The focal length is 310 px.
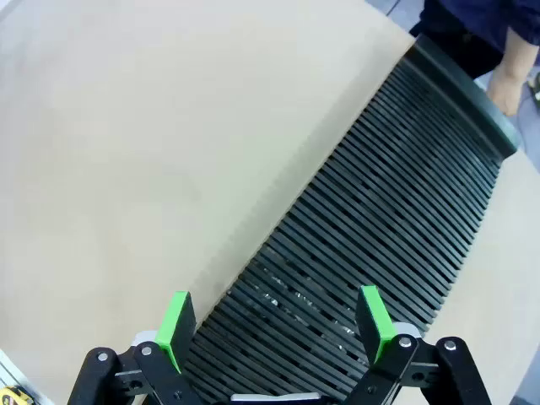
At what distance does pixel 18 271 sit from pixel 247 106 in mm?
276

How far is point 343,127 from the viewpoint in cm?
28.5

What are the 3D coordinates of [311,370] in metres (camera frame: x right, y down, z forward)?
(0.034, 0.133, 0.225)

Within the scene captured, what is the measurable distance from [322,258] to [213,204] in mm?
101

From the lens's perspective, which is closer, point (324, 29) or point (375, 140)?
point (375, 140)

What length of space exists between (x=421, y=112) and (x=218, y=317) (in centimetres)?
27.6

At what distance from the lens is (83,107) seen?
249mm

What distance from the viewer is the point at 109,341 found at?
0.221 m

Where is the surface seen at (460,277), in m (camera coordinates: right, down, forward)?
(0.199, 0.072, 0.272)

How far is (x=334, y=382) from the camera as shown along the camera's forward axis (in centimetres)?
22.5

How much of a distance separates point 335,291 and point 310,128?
150mm

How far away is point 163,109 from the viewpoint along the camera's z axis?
10.27 inches

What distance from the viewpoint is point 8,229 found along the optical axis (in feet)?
0.717

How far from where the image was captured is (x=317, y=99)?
286mm

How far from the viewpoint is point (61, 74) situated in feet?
0.819

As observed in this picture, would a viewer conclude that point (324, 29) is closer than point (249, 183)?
No

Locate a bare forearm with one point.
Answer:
(506,80)
